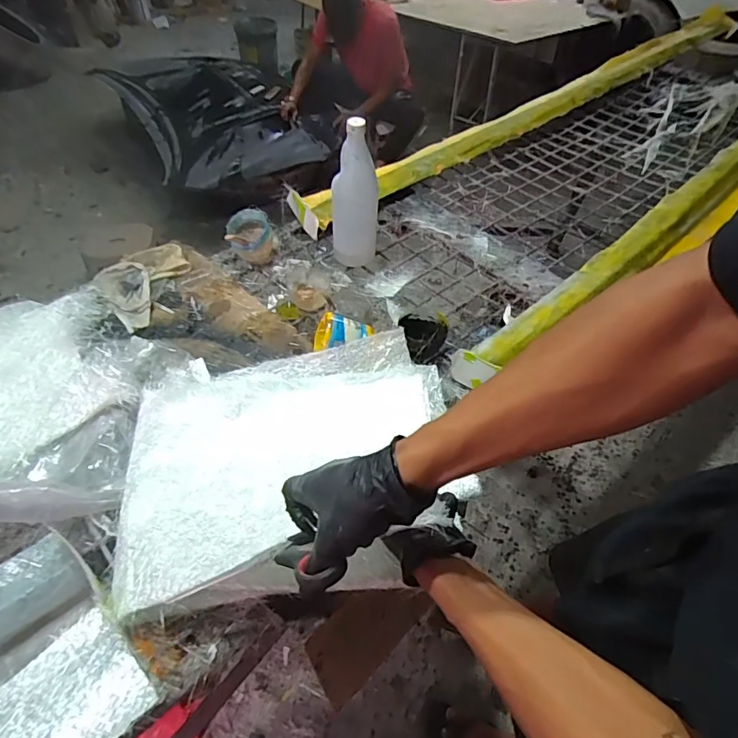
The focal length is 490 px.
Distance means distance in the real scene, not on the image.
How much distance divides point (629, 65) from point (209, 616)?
1.917 meters

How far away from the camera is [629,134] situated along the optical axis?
1400 millimetres

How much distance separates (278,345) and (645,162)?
43.99 inches

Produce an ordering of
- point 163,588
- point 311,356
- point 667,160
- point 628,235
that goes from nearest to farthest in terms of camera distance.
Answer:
point 163,588 < point 311,356 < point 628,235 < point 667,160

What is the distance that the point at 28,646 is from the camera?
0.496 metres

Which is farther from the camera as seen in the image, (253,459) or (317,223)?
(317,223)

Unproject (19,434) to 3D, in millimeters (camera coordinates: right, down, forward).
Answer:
(-464, 87, 650)

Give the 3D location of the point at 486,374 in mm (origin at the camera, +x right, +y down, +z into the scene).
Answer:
(173, 8, 716)

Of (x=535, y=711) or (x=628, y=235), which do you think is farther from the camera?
(x=628, y=235)

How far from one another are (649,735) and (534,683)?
69 mm

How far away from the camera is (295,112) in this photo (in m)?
2.494

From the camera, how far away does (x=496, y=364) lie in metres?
0.715

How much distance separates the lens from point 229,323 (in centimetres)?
82.8

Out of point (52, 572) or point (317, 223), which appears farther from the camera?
point (317, 223)

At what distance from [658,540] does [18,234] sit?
2.740 m

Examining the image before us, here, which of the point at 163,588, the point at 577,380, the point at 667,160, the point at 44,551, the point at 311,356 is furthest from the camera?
the point at 667,160

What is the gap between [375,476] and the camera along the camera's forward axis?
1.157ft

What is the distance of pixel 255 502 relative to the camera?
567mm

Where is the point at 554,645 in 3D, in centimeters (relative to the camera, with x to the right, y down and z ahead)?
(13.5, 20.1, 35.5)

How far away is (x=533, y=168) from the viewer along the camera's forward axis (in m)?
1.252

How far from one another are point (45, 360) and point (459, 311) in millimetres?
661

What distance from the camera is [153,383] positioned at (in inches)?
27.72

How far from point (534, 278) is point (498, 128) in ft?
1.830
